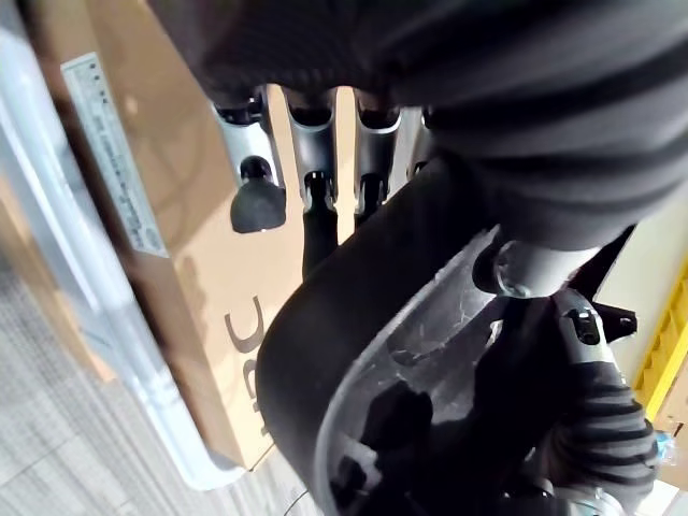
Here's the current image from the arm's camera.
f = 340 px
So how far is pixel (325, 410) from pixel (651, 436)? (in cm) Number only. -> 16.1
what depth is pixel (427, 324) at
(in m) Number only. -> 0.138
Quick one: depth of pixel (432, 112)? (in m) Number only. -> 0.067
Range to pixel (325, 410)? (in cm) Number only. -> 9.9
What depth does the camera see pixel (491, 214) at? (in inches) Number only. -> 3.2
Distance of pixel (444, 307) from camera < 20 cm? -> Yep.
